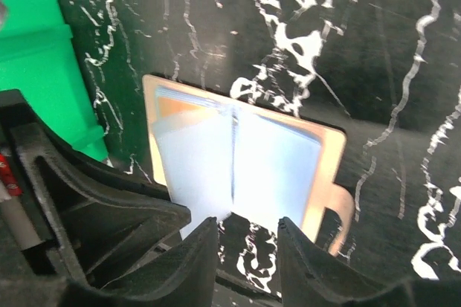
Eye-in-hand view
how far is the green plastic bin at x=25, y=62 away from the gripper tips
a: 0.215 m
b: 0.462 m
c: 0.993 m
a
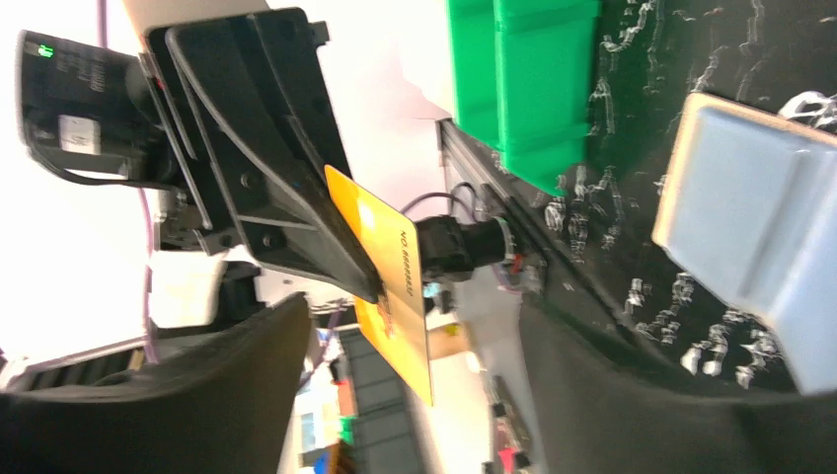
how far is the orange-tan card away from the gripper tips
0.016 m.
